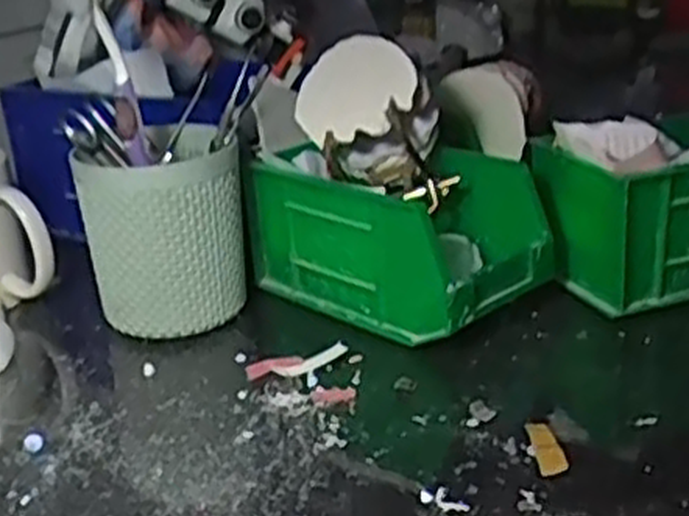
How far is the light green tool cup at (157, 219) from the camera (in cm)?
58.8
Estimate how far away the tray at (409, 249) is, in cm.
59.1
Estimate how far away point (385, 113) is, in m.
0.532
